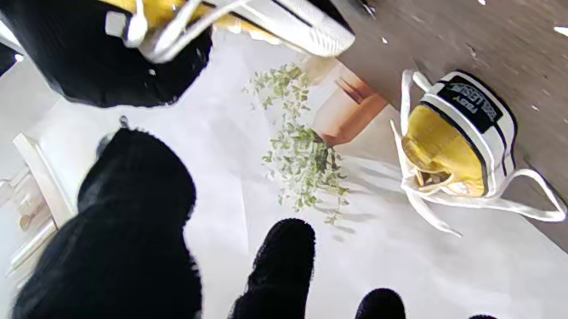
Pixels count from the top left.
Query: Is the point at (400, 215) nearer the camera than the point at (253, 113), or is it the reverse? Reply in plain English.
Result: Of the point at (400, 215) and the point at (253, 113), nearest the camera position is the point at (400, 215).
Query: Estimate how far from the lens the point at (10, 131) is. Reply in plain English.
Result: Relative to the camera, the point at (10, 131) sits at a depth of 980mm.
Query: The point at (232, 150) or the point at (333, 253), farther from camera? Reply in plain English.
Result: Looking at the point at (232, 150) and the point at (333, 253), the one further back is the point at (232, 150).
